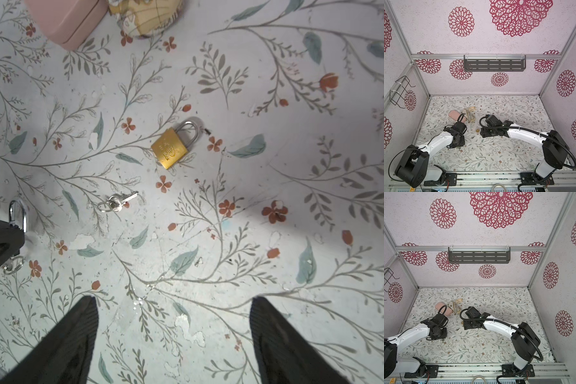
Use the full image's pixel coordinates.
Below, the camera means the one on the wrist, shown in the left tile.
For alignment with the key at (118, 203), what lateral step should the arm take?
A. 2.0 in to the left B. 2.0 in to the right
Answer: A.
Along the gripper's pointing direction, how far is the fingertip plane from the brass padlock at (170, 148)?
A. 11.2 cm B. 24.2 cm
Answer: A.
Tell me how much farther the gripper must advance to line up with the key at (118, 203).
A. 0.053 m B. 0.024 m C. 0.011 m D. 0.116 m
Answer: D.
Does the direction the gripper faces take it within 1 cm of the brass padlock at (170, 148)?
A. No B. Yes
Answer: A.
